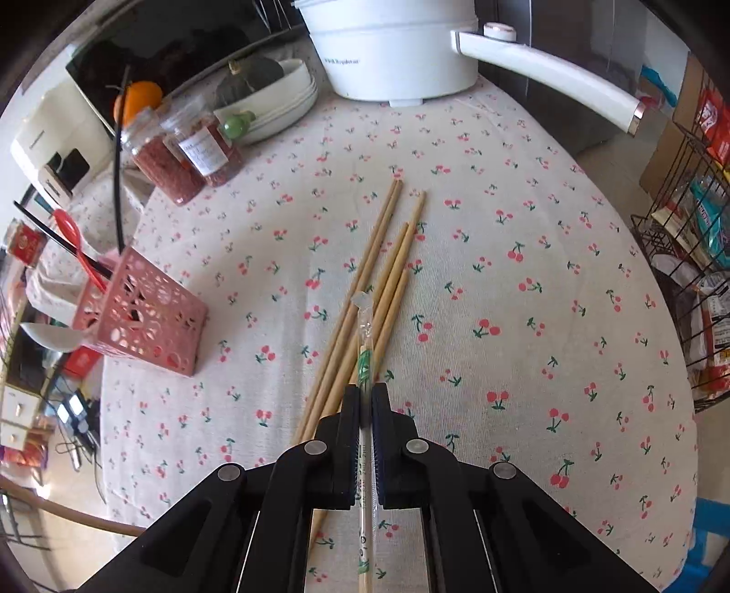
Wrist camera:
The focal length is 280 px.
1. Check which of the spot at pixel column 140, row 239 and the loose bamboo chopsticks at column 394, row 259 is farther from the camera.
the spot at pixel column 140, row 239
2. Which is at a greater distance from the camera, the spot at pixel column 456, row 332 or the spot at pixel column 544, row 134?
the spot at pixel column 544, row 134
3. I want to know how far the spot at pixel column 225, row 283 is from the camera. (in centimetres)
about 22.5 cm
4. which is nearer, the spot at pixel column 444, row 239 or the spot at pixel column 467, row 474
the spot at pixel column 467, row 474
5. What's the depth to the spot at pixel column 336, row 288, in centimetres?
about 19.8 cm
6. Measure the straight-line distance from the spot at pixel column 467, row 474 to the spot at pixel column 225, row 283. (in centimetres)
about 23.3 cm
